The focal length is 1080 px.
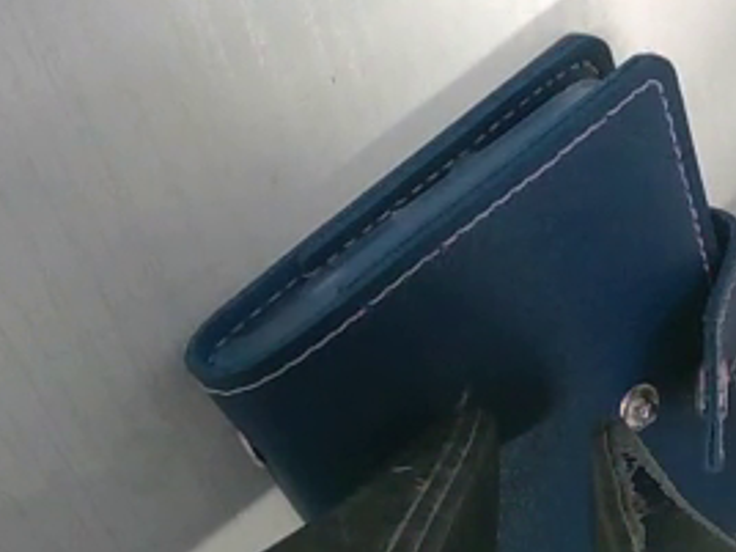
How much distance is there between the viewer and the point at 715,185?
0.191 meters

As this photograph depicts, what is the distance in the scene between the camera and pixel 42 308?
0.126m

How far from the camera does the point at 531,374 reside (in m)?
0.161

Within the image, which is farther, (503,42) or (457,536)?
(503,42)

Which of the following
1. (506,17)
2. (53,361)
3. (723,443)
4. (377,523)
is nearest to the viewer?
(377,523)

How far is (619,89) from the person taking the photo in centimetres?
15.2

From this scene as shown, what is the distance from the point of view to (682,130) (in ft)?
0.526

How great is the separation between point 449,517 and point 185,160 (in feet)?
0.172

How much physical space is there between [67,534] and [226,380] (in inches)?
1.08

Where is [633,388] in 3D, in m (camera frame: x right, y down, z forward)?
(0.044, 0.019, 0.173)

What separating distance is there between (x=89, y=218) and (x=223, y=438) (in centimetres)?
3.7

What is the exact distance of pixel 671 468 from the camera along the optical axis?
182 mm

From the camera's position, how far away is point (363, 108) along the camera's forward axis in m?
0.141

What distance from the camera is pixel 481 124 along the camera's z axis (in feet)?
0.497

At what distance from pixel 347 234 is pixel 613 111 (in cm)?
4.3

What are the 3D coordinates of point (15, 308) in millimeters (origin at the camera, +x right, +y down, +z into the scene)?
(-38, 4, 124)

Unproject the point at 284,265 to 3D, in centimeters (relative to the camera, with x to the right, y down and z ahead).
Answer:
(-1.0, -0.2, 14.3)

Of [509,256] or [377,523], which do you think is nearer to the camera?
[377,523]

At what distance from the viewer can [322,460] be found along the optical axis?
0.479 ft

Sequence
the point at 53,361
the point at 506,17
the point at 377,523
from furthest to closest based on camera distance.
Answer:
1. the point at 506,17
2. the point at 53,361
3. the point at 377,523

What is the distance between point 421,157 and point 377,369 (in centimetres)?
3.0

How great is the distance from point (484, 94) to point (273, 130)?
0.111ft

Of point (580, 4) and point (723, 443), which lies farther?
point (723, 443)
